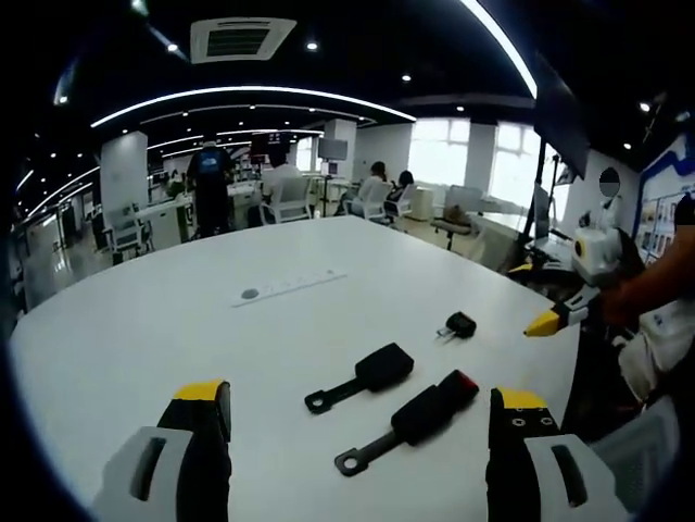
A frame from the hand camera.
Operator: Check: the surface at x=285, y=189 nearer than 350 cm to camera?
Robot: yep
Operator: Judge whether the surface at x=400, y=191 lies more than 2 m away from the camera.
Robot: yep
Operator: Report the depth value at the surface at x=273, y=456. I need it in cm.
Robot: Close to 18.9 cm.
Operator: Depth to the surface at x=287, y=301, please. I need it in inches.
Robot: About 18.4 in.
